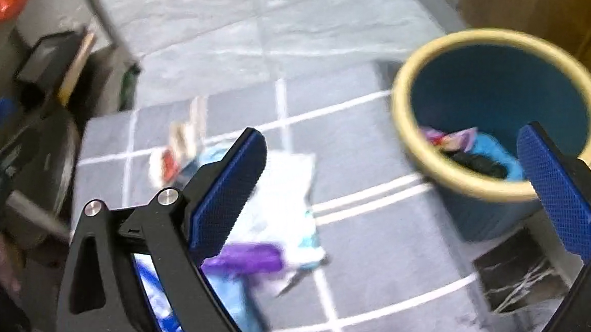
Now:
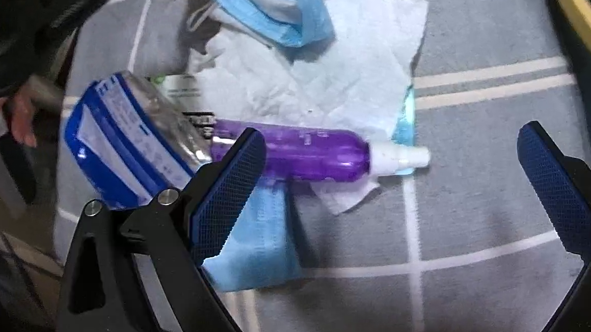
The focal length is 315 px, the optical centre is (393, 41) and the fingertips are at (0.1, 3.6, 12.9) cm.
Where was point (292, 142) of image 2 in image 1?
[238, 251]
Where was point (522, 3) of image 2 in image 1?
[382, 140]
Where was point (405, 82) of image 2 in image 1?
[304, 209]
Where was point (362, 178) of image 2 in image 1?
[283, 270]
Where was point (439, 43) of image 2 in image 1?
[326, 180]
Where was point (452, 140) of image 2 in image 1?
[341, 241]
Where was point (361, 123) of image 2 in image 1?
[280, 238]
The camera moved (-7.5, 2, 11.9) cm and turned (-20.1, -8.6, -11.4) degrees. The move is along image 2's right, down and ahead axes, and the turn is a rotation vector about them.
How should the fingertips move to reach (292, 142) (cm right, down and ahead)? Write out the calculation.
In image 1: (238, 251)
Lens distortion: too large to triangulate
Estimated depth ≈ 15.6 cm
Right of the camera ≈ -5.4 cm
Down from the camera ≈ 5.4 cm
Offset = (right, down, depth) - fingertips = (-5.4, 5.4, 15.6) - (0.1, 3.6, 12.9) = (-5.5, 1.8, 2.7) cm
Between the fingers? no
